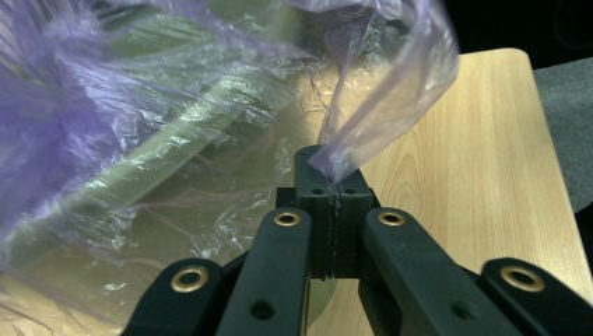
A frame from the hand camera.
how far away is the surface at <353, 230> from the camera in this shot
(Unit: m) About 0.085 m from the camera.
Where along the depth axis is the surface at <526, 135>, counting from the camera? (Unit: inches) About 10.9 in.
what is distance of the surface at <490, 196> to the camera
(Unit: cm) The camera is 25.0 cm from the surface at <490, 196>.
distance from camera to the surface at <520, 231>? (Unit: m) Close to 0.223 m.
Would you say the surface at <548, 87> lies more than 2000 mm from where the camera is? no
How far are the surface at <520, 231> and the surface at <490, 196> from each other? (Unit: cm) Close to 3.6 cm.
